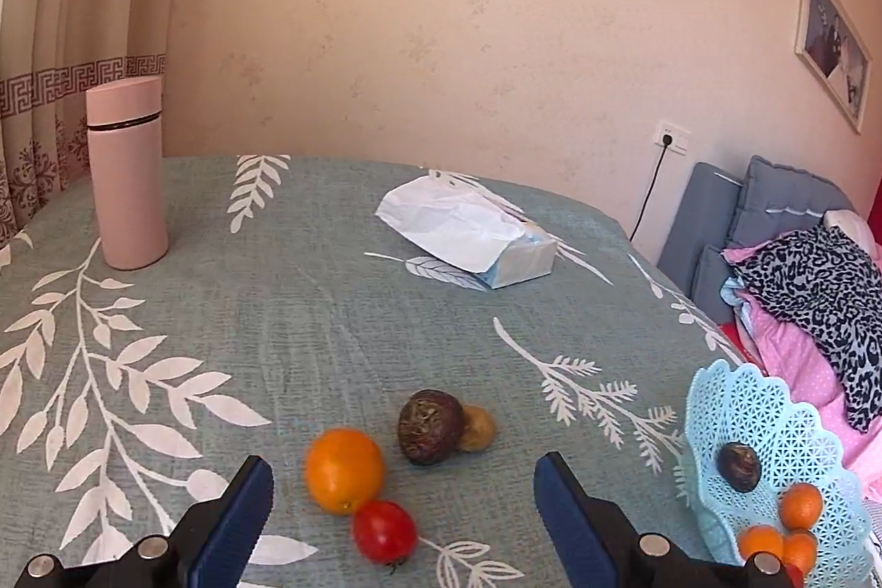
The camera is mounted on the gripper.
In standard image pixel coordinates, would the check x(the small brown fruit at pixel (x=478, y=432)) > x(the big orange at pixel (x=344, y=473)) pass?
yes
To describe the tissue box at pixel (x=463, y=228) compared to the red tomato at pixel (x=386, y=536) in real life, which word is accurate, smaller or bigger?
bigger
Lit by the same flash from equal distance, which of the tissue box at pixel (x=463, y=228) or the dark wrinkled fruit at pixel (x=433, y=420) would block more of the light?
the tissue box
